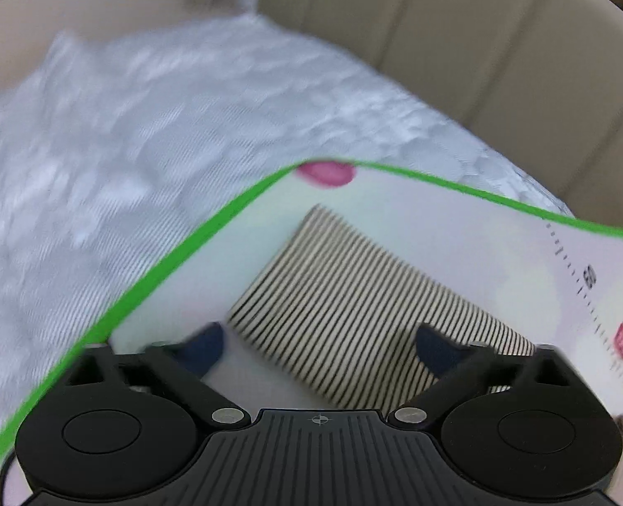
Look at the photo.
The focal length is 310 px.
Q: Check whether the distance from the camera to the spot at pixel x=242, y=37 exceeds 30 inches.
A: no
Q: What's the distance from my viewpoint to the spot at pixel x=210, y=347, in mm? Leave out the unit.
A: 122
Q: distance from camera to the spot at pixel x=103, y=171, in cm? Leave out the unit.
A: 20
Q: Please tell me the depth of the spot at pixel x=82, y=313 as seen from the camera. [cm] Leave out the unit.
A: 14
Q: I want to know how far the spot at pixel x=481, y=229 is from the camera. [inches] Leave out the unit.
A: 10
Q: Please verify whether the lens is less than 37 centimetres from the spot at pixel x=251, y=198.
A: yes
